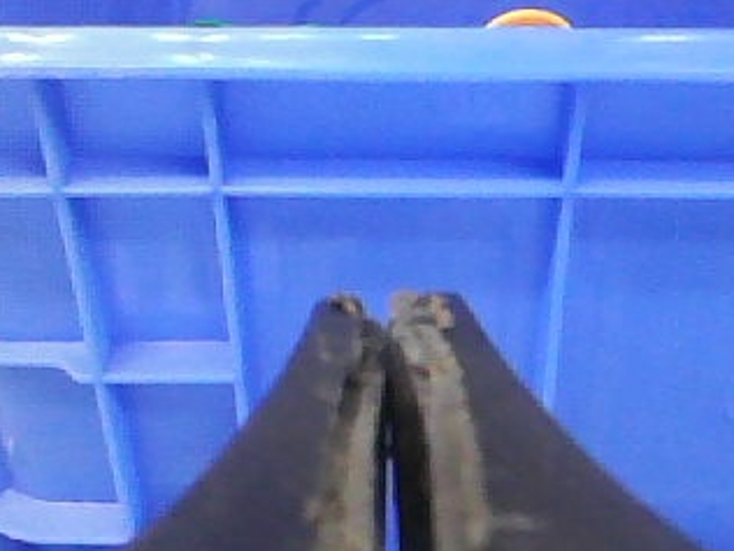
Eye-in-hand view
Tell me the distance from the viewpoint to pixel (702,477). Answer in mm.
266

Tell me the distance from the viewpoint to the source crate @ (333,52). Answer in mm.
190

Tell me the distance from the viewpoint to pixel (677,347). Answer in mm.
238

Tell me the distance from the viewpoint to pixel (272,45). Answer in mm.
190

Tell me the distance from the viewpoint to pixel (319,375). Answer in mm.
96

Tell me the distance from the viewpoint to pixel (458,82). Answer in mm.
193

